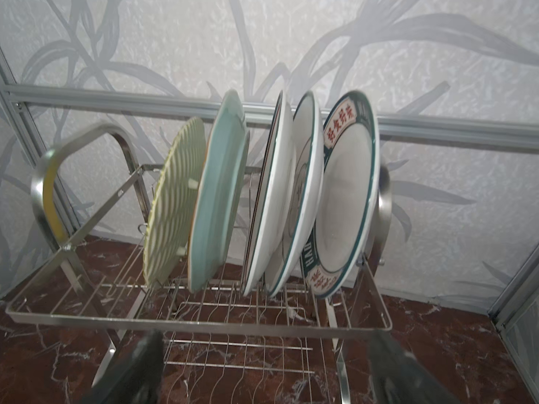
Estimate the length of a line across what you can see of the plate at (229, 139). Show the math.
Physical span: about 16.3 cm
Edge pixels: (198, 290), (238, 97)
Apparent span = sqrt((238 - 198)^2 + (290 - 97)^2) = 197 px
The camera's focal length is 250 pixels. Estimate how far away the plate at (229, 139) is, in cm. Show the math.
Depth = focal length * physical span / apparent span = 250 * 16.3 / 197 = 20.7 cm
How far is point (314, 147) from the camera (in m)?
0.174
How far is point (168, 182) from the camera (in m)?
0.199
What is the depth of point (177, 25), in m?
0.459
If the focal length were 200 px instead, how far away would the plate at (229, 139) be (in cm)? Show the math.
Depth = focal length * physical span / apparent span = 200 * 16.3 / 197 = 16.5 cm
